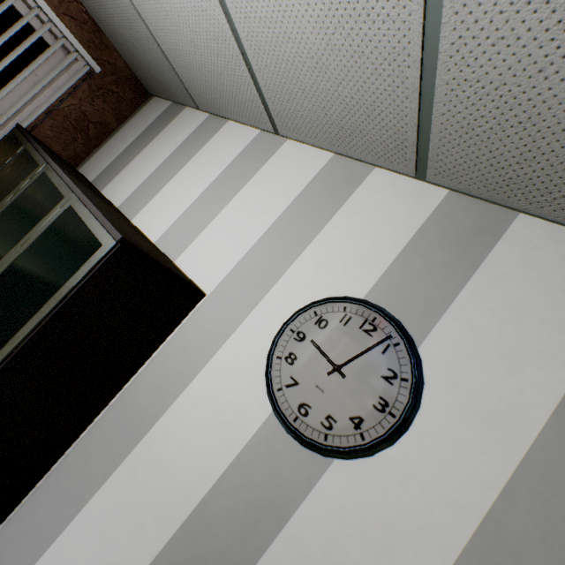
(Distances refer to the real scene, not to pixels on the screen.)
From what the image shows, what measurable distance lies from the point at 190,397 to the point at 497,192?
1547mm

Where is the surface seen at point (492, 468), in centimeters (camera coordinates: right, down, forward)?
(62, 55, 84)

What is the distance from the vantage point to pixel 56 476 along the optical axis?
1.35 m

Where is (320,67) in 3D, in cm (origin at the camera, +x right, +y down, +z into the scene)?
(16, -92, 121)

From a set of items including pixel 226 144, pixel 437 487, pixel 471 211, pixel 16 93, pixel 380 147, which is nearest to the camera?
pixel 437 487

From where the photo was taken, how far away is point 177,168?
85.5 inches

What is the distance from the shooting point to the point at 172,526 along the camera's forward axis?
1074mm

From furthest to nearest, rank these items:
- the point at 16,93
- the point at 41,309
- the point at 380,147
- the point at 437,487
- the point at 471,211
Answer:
the point at 16,93, the point at 380,147, the point at 471,211, the point at 41,309, the point at 437,487

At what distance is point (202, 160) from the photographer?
2.10 metres

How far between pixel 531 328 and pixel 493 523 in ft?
1.96

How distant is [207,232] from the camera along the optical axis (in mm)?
1729

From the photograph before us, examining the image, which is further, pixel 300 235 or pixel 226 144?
pixel 226 144

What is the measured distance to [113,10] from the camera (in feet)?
6.70

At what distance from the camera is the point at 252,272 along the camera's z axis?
147 cm

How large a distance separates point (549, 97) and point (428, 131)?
1.28 feet

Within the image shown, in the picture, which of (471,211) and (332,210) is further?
(332,210)

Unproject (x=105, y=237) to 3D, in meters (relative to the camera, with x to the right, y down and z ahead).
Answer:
(-0.68, -0.17, 1.08)

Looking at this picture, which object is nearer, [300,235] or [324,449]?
[324,449]

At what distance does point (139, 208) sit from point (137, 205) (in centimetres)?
6

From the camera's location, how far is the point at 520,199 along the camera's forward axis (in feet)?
3.49

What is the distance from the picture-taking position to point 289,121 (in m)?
1.67

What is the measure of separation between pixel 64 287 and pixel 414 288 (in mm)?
1337

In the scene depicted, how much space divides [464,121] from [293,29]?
2.53 feet
